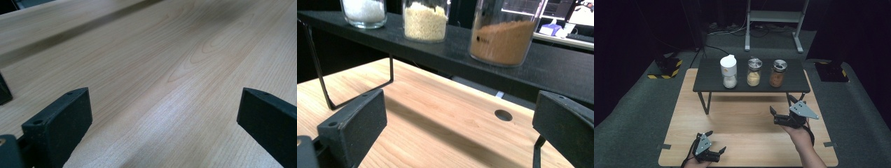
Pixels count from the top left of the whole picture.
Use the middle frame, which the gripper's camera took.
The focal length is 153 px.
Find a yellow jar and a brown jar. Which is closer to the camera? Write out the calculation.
Yellow jar: at (424, 21), depth ~ 17.2 cm
Brown jar: at (501, 39), depth ~ 12.9 cm
Compare the depths: 12.9 < 17.2
Closer to the camera: brown jar
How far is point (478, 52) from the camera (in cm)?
14.6
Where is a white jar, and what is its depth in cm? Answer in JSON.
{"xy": [364, 11], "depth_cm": 20.3}
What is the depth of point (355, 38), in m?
0.21
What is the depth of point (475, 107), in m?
0.45
